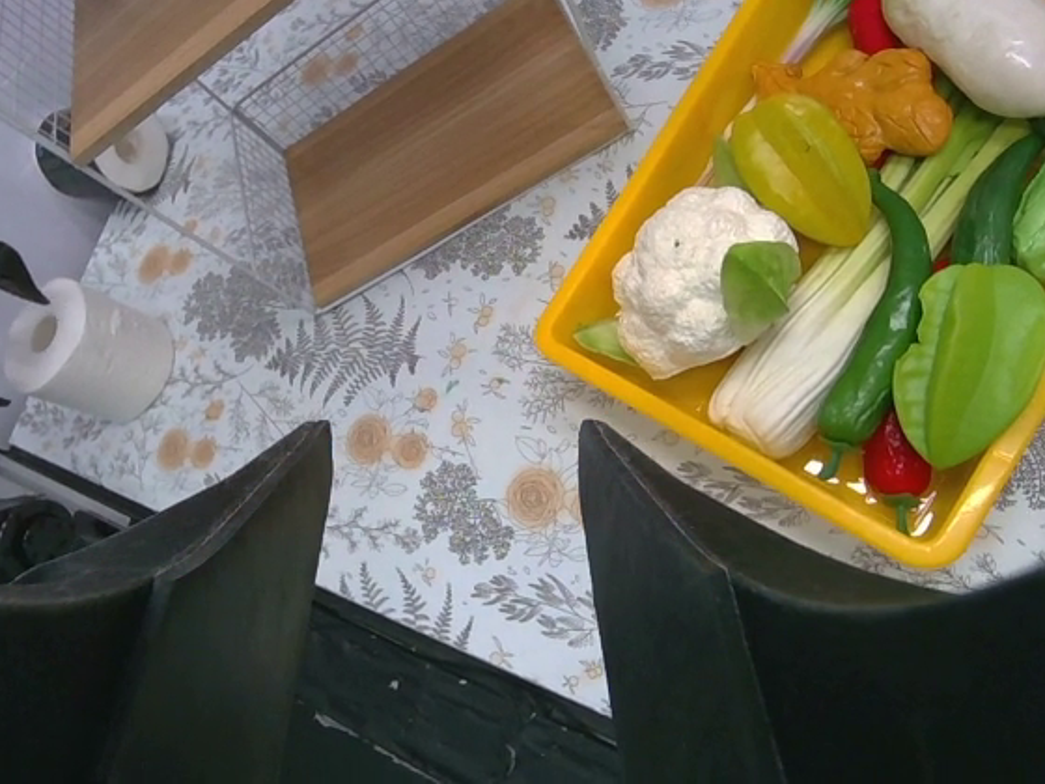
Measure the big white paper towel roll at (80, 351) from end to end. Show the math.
Physical size ≈ 14.2 cm
Endpoints: (15, 321), (161, 388)
Size in pixels = sqrt((161 - 15)^2 + (388 - 321)^2) = 161 px
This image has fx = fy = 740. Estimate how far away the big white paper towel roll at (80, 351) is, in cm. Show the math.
Distance = focal length * physical size / size in pixels = 740 * 14.2 / 161 = 65.3 cm
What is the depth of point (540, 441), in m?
0.499
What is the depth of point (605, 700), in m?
0.425
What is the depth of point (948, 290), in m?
0.346
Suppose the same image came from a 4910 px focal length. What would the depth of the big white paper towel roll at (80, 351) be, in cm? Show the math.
Distance = focal length * physical size / size in pixels = 4910 * 14.2 / 161 = 433.1 cm
